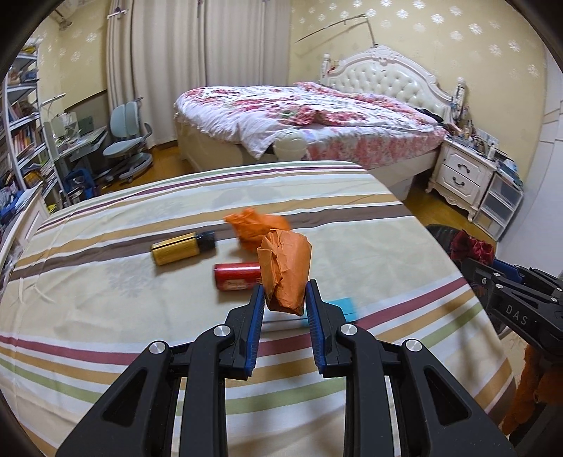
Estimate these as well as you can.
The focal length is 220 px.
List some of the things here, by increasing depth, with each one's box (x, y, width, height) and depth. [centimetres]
- red cylinder: [214, 262, 47, 29]; 17.4 cm
- light blue office chair: [103, 98, 50, 84]; 155.8 cm
- bed: [175, 45, 276, 145]; 168.3 cm

